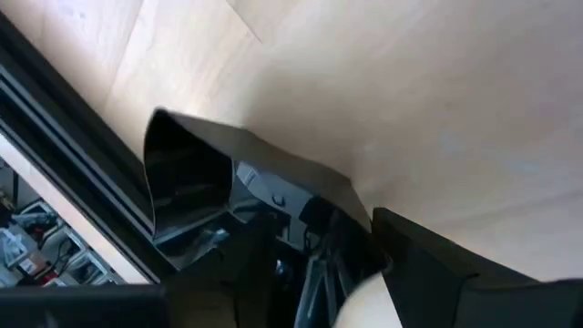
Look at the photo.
Q: I'm wondering how far the surface at <234, 256> is from the surface at <172, 199>.
Options: 11 centimeters | 5 centimeters
A: 5 centimeters
Q: Compute the depth of the surface at <485, 238> in camera coordinates.
Options: 7 centimeters | 10 centimeters
A: 10 centimeters
Q: Please estimate how far the surface at <243, 107> lies from the surface at <409, 252>.
Options: 2 centimeters | 17 centimeters | 8 centimeters | 4 centimeters
A: 8 centimeters
Q: What distance is the surface at <234, 256> from the camera at?
Options: 7 centimeters | 3 centimeters | 2 centimeters | 1 centimeter
A: 7 centimeters
Q: Quick one: depth of the surface at <526, 71>?
Options: 7 centimeters | 13 centimeters
A: 7 centimeters
Q: How far away does the surface at <243, 107> sit from the point where this was shot?
Options: 12 centimeters | 7 centimeters | 20 centimeters
A: 12 centimeters
Q: Tell me how far into the scene the surface at <268, 28> sits, measured from the camera.
Options: 18 centimeters | 33 centimeters | 10 centimeters | 5 centimeters
A: 10 centimeters
